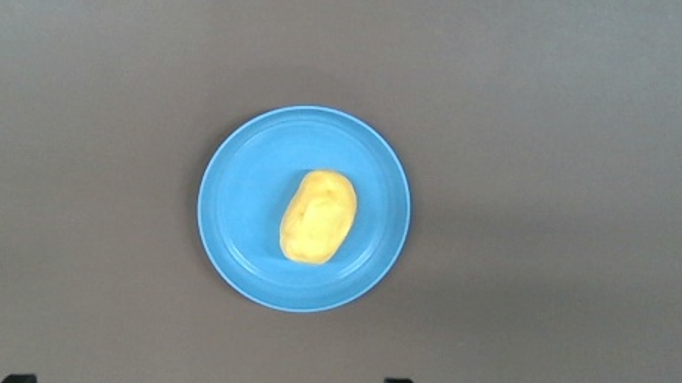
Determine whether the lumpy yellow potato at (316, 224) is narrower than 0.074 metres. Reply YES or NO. YES
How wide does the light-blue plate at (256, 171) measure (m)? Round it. Roughly 0.20 metres.
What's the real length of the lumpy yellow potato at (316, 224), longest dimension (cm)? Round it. I'd put the lumpy yellow potato at (316, 224) at 9 centimetres.
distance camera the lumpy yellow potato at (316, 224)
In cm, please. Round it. That's 52 centimetres.
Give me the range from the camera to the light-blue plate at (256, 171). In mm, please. Looks like 559 millimetres.
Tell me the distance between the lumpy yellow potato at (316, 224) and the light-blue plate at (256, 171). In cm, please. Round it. ~8 centimetres
